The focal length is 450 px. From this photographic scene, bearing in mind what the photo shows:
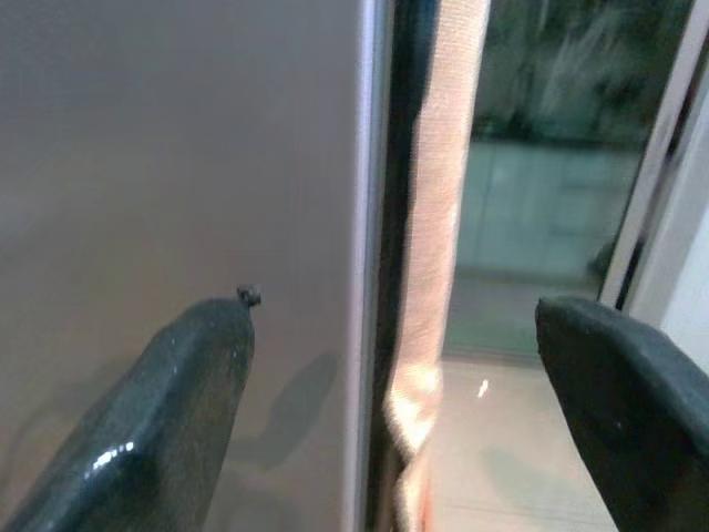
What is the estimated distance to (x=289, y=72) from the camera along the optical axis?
16.5 centimetres

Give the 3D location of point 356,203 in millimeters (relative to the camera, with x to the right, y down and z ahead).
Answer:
(-1, -26, 183)

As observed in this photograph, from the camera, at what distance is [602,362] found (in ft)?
0.244

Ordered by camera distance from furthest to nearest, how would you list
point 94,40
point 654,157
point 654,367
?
1. point 654,157
2. point 94,40
3. point 654,367

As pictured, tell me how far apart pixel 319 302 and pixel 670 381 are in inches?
6.12

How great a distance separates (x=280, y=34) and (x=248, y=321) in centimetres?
11.4

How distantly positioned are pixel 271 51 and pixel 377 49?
0.038 metres

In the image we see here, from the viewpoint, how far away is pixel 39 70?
0.175m

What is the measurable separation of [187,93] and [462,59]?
4.08 inches

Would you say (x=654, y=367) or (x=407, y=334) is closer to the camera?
(x=654, y=367)

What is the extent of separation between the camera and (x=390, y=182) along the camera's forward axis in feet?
0.590

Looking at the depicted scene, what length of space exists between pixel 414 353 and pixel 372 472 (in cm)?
7.6

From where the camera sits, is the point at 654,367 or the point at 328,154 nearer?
the point at 654,367

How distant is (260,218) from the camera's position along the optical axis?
19.1 centimetres

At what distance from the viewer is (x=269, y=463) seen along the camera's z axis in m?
0.256

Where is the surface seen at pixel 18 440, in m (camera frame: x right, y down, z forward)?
(-0.209, 0.106, 0.277)

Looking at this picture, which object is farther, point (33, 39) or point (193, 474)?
point (33, 39)

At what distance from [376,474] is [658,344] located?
0.204m

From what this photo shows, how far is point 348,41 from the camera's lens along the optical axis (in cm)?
15.9

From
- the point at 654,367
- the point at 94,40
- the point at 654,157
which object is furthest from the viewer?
the point at 654,157

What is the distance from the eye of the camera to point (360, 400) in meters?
0.226

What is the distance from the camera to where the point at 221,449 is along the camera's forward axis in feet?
0.264

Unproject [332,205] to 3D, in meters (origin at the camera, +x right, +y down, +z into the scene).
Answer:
(-0.010, -0.025, 0.185)
